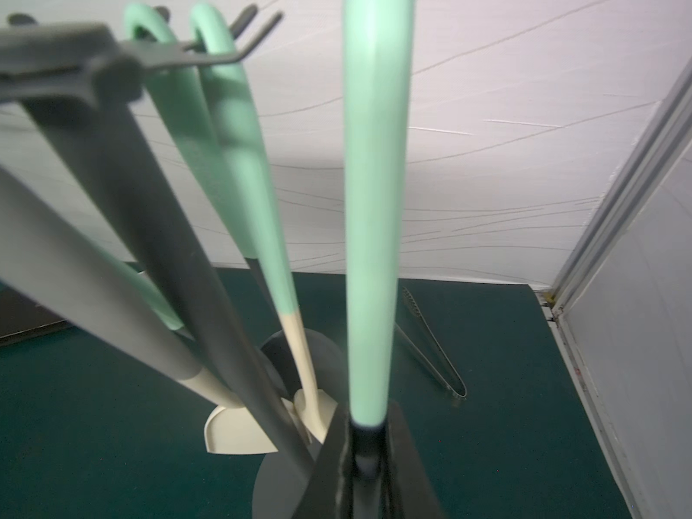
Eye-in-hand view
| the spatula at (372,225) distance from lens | 5.0 cm |
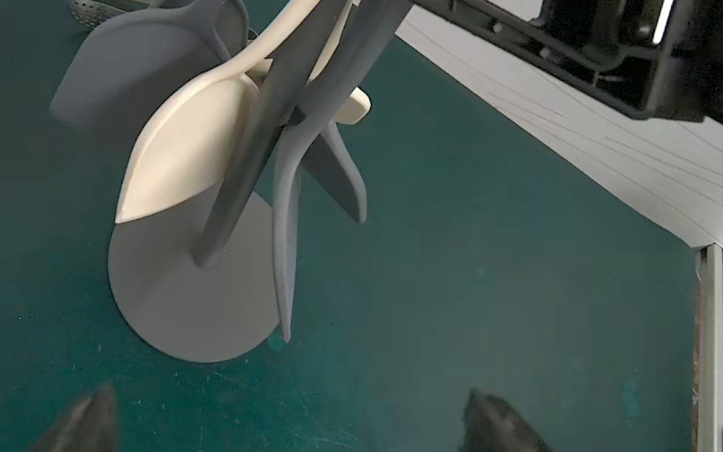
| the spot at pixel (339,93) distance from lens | 20.9 cm |
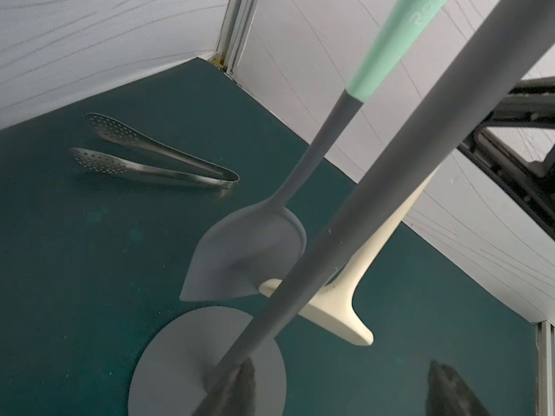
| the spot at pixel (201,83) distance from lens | 56.6 cm |
